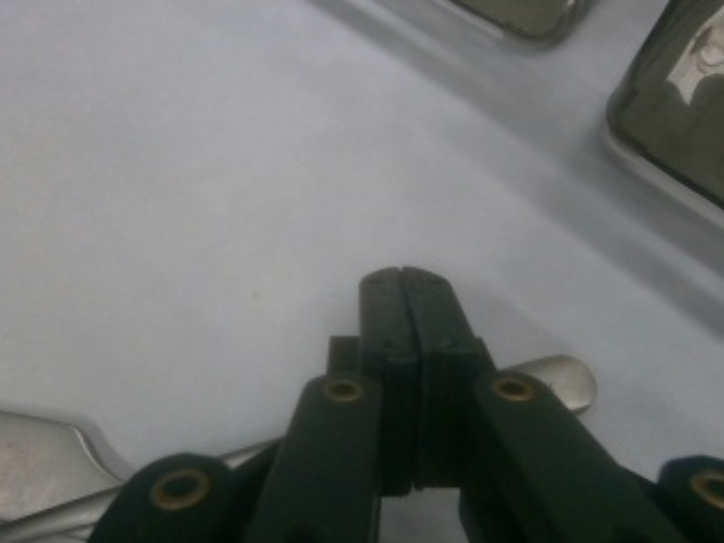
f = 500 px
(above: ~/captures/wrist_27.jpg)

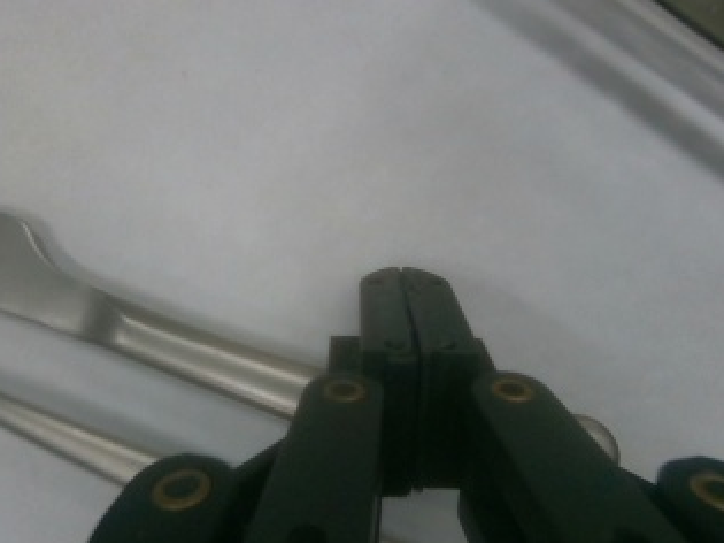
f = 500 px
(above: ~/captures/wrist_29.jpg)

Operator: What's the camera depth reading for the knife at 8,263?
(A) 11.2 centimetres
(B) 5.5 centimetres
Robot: A
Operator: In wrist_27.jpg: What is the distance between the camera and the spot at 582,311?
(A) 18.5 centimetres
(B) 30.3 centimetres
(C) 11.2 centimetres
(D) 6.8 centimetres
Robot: C
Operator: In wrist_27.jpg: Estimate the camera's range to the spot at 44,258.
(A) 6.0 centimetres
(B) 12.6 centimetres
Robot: B
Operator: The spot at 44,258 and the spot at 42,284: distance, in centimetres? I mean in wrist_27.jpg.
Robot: 0.7 centimetres.
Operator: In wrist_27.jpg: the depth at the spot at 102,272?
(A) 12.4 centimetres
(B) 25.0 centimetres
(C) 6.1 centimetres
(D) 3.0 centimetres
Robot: A
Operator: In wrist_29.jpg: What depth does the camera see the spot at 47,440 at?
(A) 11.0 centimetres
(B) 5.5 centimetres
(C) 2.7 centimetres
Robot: A
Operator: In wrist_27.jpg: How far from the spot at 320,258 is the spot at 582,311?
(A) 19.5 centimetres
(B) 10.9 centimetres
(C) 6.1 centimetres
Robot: C
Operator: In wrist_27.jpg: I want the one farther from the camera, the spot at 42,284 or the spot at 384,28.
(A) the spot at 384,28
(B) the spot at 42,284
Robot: A
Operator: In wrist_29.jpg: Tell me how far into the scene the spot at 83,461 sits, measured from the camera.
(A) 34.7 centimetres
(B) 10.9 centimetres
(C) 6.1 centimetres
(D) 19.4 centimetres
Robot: B
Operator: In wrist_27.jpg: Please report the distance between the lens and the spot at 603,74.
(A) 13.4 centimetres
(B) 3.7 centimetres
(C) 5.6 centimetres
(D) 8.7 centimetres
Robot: A
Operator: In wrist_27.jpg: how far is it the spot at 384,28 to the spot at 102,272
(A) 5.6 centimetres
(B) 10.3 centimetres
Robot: B
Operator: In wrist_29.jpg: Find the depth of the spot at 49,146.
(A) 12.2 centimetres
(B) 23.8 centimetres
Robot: A
